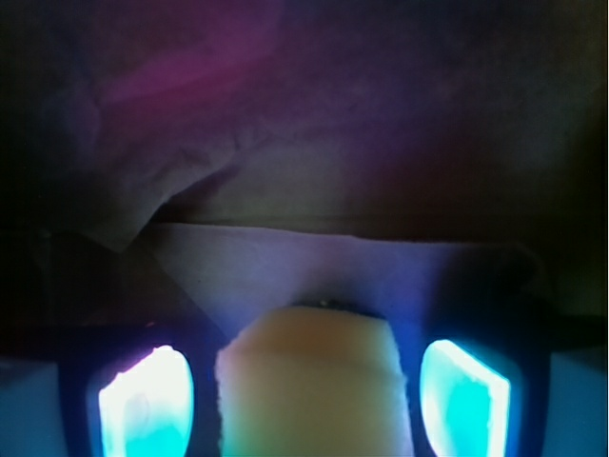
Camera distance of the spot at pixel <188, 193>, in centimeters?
10
